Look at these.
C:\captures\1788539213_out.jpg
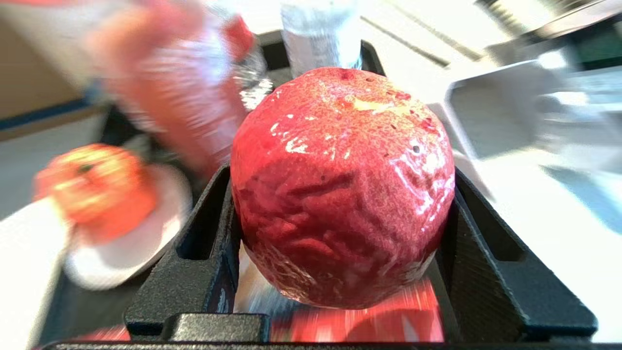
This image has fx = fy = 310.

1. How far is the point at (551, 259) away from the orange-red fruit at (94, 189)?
0.329 meters
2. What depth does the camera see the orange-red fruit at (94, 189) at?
0.240 meters
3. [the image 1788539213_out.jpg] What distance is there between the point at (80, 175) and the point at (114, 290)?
0.095 meters
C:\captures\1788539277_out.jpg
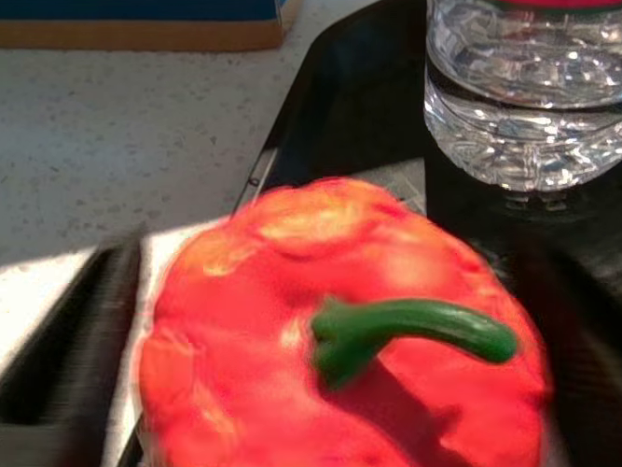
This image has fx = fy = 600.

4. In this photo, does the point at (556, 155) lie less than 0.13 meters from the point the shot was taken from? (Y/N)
N
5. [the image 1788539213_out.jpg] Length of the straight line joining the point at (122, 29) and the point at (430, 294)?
0.231 meters
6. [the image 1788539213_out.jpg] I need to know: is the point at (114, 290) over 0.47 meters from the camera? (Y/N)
N
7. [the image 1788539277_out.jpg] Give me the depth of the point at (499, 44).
0.161 meters
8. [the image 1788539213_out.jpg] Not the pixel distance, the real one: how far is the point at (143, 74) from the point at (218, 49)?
0.044 meters
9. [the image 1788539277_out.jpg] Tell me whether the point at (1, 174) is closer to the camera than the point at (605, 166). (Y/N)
N
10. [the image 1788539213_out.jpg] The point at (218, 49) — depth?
0.187 meters
